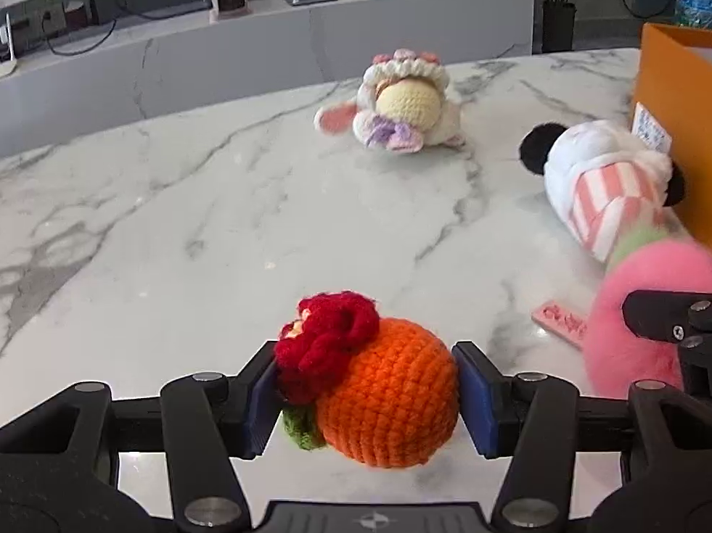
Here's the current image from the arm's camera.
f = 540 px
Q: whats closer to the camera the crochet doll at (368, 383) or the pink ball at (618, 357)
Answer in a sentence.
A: The crochet doll at (368, 383) and the pink ball at (618, 357) differ in depth, and the closer of them is the crochet doll.
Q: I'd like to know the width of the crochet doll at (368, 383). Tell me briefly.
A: Width-wise, the crochet doll at (368, 383) comes in at 44 mm.
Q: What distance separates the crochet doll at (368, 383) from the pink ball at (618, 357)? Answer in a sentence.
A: The real-world distance between the crochet doll at (368, 383) and the pink ball at (618, 357) is approximately 110 mm.
